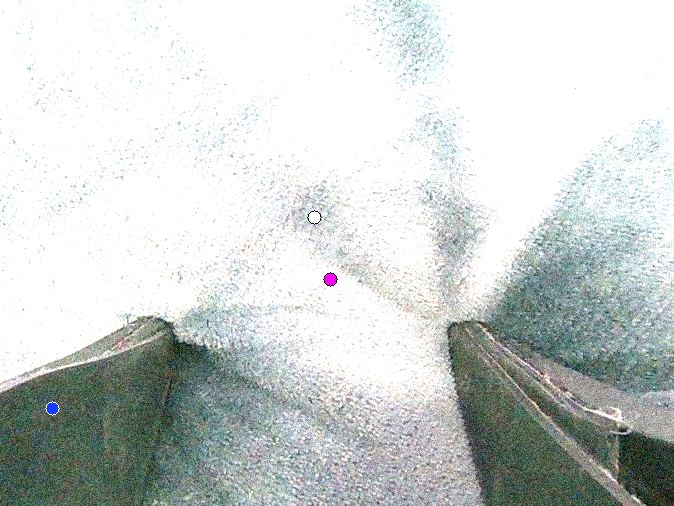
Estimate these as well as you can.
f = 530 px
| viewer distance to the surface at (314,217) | 138 millimetres |
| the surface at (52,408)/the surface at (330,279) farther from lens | The surface at (330,279) |
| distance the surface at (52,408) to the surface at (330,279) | 77 millimetres |
